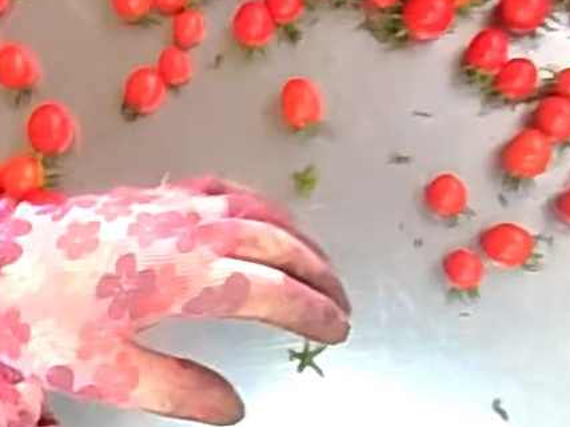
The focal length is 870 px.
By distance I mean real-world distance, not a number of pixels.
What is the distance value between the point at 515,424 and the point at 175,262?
33.3 centimetres

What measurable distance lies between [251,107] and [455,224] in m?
0.156

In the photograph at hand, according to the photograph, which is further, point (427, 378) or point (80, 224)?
point (427, 378)

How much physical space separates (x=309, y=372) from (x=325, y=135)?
15.7cm

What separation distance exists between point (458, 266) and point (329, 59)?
162mm

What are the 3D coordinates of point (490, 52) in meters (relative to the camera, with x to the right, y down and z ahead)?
(0.133, -0.104, 0.568)

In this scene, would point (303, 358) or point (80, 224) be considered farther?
point (303, 358)

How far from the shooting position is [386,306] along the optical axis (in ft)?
1.866

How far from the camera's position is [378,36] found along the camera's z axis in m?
0.593

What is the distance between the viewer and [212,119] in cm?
58.9

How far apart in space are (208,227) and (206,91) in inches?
10.47

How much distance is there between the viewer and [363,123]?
22.91 inches

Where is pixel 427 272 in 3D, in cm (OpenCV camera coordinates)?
(9.4, 3.9, 57.3)

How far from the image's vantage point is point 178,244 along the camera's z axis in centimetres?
32.6

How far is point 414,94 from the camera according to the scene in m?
0.585

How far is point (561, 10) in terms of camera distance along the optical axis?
1.929ft

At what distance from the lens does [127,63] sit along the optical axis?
59.3 cm

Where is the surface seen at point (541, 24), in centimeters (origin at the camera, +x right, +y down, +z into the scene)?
(17.1, -12.6, 58.7)

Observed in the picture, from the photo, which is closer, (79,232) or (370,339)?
(79,232)

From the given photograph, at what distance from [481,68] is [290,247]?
28.1 centimetres

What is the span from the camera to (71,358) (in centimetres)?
31.4
